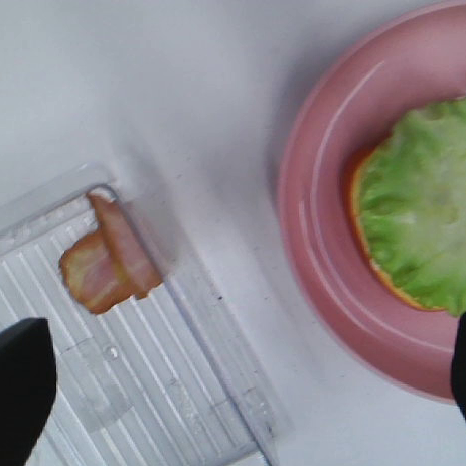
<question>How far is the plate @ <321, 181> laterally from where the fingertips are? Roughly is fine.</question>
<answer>Right: 4 cm.</answer>
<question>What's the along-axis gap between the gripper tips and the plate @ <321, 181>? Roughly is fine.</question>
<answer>~16 cm.</answer>
